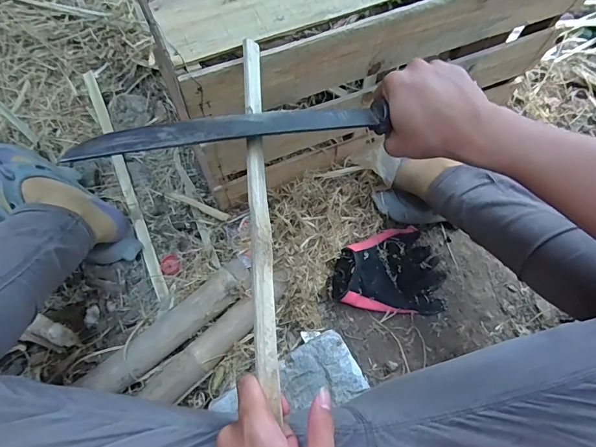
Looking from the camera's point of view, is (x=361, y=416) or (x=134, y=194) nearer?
(x=361, y=416)

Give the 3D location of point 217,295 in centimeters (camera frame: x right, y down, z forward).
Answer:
(-12.3, 11.1, 61.4)

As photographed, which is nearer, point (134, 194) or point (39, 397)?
point (39, 397)

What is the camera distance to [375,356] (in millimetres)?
628

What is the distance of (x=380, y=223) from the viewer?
67.0cm

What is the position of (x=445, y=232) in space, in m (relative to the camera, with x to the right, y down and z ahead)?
(0.265, 0.017, 0.717)

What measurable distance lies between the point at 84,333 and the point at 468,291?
64.7cm

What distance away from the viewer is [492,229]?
1.801 ft

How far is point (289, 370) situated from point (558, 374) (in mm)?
295

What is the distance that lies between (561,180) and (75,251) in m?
0.564

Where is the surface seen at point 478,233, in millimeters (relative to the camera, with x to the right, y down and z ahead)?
(255, 14, 563)

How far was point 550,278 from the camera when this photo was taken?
1.614 ft

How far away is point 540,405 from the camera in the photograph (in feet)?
1.169

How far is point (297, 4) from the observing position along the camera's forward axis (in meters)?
0.442

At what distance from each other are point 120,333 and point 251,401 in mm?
447

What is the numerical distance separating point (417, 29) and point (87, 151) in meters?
0.396

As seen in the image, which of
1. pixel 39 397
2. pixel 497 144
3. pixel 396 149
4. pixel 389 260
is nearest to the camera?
pixel 39 397

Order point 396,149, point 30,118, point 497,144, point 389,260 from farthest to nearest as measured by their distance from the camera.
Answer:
point 30,118, point 389,260, point 396,149, point 497,144

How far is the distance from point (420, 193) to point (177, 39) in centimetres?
40.5

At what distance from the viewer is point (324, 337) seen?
53.2 cm

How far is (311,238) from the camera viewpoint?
0.642m

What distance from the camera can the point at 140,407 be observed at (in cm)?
32.1

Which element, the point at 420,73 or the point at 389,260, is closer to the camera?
the point at 420,73
